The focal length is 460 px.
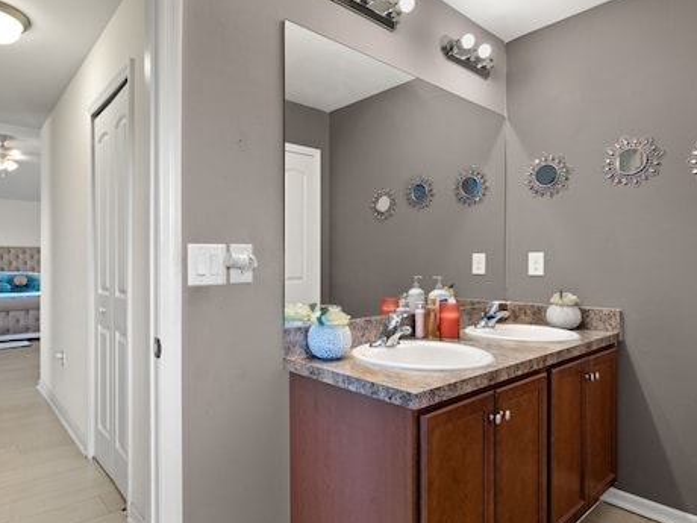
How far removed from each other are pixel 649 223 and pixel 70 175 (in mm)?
3356

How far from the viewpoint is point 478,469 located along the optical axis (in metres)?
1.34

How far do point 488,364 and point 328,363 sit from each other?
0.50 m

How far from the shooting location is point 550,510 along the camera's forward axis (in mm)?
1693

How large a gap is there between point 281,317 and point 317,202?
1.59 feet

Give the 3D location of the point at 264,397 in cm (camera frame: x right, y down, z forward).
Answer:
(-28, 45, 150)

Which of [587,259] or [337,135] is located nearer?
[337,135]

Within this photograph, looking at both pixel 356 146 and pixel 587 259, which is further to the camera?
pixel 587 259

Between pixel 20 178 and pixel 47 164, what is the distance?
3364 mm

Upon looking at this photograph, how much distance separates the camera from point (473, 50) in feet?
7.78

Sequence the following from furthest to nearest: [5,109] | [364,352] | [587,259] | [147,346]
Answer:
[5,109], [587,259], [364,352], [147,346]

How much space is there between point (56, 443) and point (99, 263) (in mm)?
1256

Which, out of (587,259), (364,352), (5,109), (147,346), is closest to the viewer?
(147,346)

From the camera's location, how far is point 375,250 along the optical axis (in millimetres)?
2014

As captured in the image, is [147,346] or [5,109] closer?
[147,346]

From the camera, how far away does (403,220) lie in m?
2.14

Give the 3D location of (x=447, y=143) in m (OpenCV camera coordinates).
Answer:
(0.48, -0.57, 2.31)

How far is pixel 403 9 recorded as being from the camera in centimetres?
190

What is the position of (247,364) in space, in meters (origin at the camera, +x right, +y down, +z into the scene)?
(-0.33, 0.33, 1.45)

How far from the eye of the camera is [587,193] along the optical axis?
7.71ft

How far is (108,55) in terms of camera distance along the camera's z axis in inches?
90.6

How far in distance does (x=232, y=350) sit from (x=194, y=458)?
13.0 inches

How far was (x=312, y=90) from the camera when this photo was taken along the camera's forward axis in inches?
66.9
